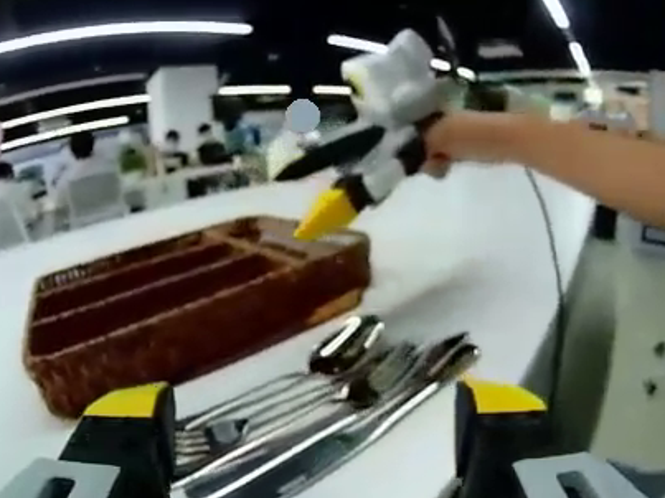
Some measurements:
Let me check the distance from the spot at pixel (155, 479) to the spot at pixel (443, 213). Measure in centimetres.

65.9 centimeters

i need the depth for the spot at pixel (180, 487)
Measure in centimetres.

14.2 centimeters

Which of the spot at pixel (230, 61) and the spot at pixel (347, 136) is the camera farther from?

the spot at pixel (230, 61)

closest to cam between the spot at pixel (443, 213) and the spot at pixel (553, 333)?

the spot at pixel (553, 333)

